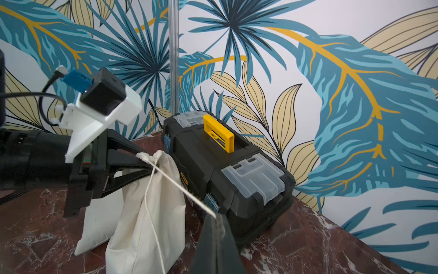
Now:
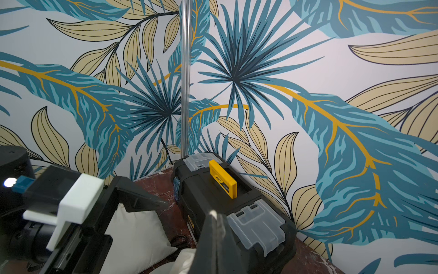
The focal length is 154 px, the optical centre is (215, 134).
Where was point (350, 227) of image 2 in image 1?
[345, 180]
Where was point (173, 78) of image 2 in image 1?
[159, 26]
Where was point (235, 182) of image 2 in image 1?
[232, 134]
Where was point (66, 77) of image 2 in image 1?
[16, 6]
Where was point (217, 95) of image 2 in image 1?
[211, 47]
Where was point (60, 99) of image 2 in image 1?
[14, 37]
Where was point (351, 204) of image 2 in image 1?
[349, 158]
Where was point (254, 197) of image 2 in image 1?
[251, 152]
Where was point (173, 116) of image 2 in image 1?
[161, 74]
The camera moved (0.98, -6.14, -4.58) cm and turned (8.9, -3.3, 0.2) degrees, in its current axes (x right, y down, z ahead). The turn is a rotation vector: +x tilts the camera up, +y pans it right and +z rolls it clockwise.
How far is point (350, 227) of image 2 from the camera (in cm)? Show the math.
In image 1: (345, 180)
Lens distortion: small, but non-square pixels can throw off triangulation
Depth by eye ≈ 44.4 cm
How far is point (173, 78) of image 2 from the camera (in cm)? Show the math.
In image 1: (159, 26)
Lens distortion: small, but non-square pixels can throw off triangulation
Depth by eye ≈ 78.0 cm
